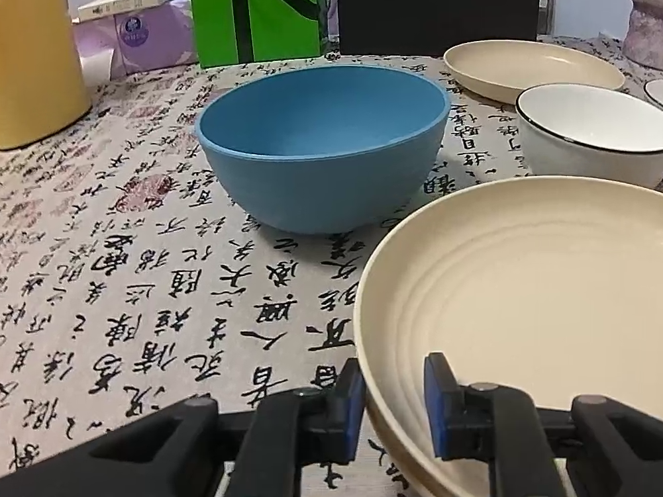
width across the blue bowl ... 12.9 cm
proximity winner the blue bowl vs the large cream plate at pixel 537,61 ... the blue bowl
